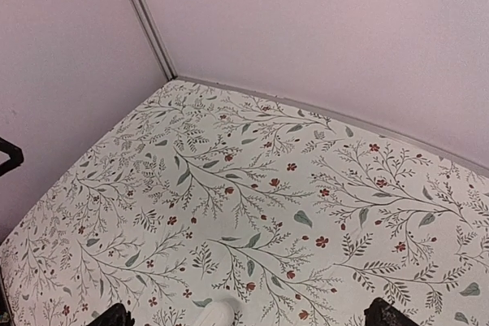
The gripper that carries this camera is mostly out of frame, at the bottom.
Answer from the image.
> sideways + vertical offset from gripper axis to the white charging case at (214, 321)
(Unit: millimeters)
Left 36 millimeters, down 200 millimeters.
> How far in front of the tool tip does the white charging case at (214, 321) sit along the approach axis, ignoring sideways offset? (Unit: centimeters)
Around 14.0 centimeters.
